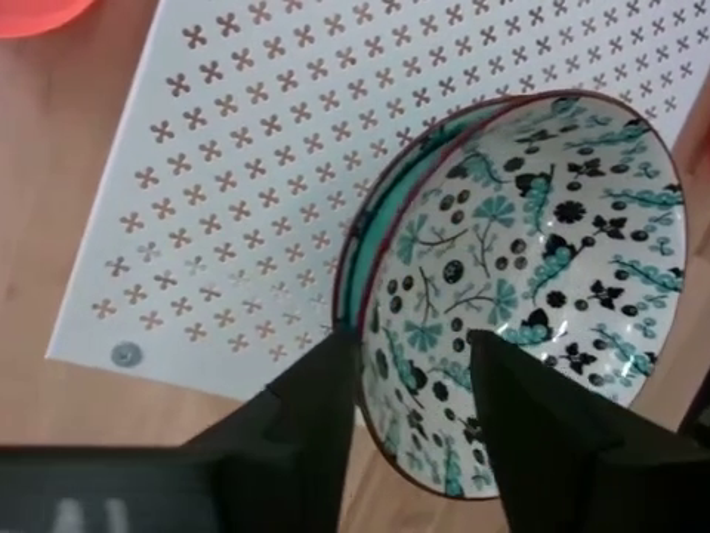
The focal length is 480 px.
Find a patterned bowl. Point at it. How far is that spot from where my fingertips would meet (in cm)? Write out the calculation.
Where the fingertips would meet: at (424, 354), depth ~ 11.0 cm
Patterned bowl: at (531, 249), depth ~ 18.6 cm
Ahead = object depth - fingertip depth = 18.6 - 11.0 = 7.6 cm
Right of the fingertips ~ 4.9 cm
Down from the fingertips ~ -2.7 cm
Straight-line distance = sqrt(ahead**2 + right**2 + down**2) = sqrt(7.6**2 + 4.9**2 + (-2.7)**2) = 9.4 cm
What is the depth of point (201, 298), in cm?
17.6
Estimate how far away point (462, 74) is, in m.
0.187
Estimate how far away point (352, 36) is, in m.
0.171
